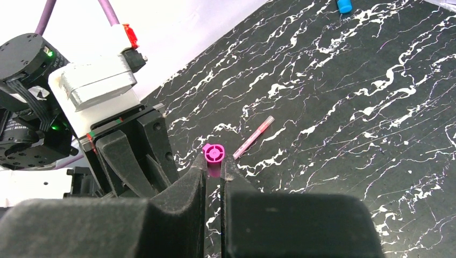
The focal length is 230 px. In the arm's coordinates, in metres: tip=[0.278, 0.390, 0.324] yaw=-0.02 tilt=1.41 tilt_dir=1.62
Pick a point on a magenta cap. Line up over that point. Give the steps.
Magenta cap: at (213, 150)
Spot straight below the gripper: (290, 224)
Gap right in the image ≈ 0.004 m
Gap up in the image ≈ -0.001 m
Image right, in the arm's axes = (cos(yaw), sin(yaw)) = (cos(-0.02), sin(-0.02)) = (1.000, -0.020)
Image up, in the arm's axes = (-sin(yaw), cos(yaw)) = (0.020, 1.000)
Move = gap right × image right + gap up × image up = 0.004 × (1.000, -0.020) + (-0.001) × (0.020, 1.000) = (0.004, -0.001) m
New position = tip + move = (0.278, 0.390) + (0.004, -0.001) = (0.282, 0.389) m
Length of the move = √(0.004² + (-0.001)²) = 0.004 m
Lined up before the move (within 0.02 m)? 0.004 < 0.02, so yes
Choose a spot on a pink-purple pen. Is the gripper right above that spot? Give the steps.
Pink-purple pen: at (270, 120)
Spot straight below the gripper: (290, 224)
Gap right in the image ≈ -0.011 m
Gap up in the image ≈ 0.201 m
Image right, in the arm's axes = (cos(yaw), sin(yaw)) = (cos(-0.02), sin(-0.02)) = (1.000, -0.020)
Image up, in the arm's axes = (-sin(yaw), cos(yaw)) = (0.020, 1.000)
Move = gap right × image right + gap up × image up = -0.011 × (1.000, -0.020) + 0.201 × (0.020, 1.000) = (-0.007, 0.201) m
New position = tip + move = (0.278, 0.390) + (-0.007, 0.201) = (0.271, 0.591) m
Length of the move = √((-0.007)² + 0.201²) = 0.201 m
Lined up (within 0.02 m)? 0.201 ≥ 0.02, so no
